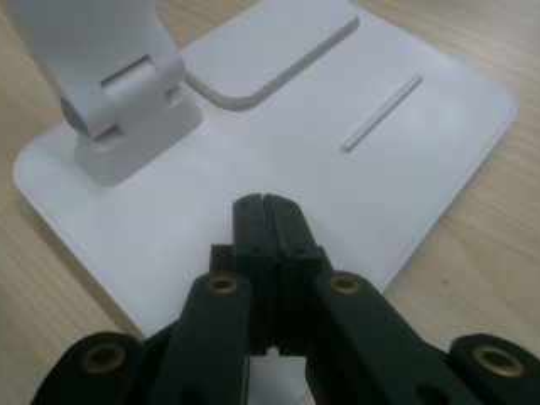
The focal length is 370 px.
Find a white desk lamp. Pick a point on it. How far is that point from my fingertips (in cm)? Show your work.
Where the fingertips would meet: at (257, 223), depth ≈ 11.2 cm
White desk lamp: at (333, 117), depth ≈ 14.3 cm
Ahead = object depth - fingertip depth = 14.3 - 11.2 = 3.1 cm
Right of the fingertips ≈ 3.2 cm
Down from the fingertips ≈ -4.0 cm
Total distance = sqrt(ahead^2 + right^2 + down^2) = sqrt(3.1^2 + 3.2^2 + (-4.0)^2) = 6.0 cm
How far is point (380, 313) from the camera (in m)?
0.06
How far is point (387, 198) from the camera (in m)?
0.13
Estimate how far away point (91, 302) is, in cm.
12.0
